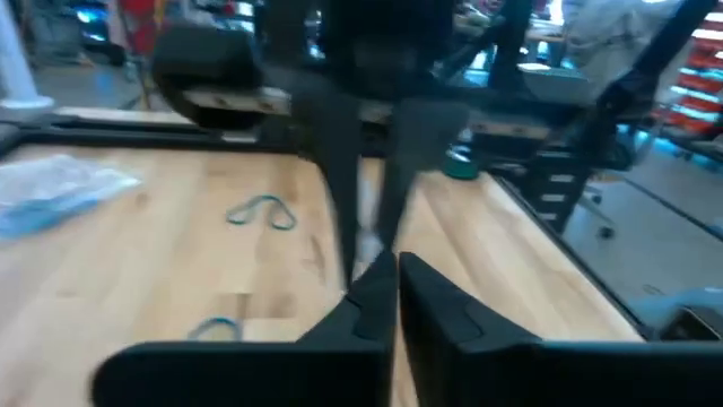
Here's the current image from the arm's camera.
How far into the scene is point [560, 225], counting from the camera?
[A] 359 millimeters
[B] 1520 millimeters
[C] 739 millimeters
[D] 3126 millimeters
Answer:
C
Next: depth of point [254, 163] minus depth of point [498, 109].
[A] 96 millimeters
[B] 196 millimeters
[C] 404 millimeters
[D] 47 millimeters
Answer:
C
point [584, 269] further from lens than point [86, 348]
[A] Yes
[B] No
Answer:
A
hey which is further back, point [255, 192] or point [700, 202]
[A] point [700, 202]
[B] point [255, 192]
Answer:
A
